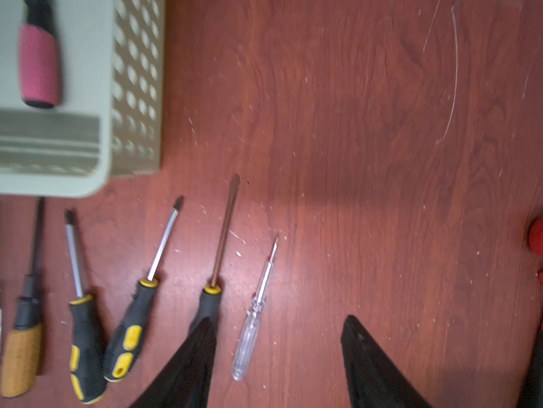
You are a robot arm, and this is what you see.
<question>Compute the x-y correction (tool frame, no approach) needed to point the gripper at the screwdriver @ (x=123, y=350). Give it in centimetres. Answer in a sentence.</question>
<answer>It needs 13.9 cm to the left and 10.7 cm down.</answer>
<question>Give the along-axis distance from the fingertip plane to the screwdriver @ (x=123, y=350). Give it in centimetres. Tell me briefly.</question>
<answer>Approximately 5.9 cm.</answer>
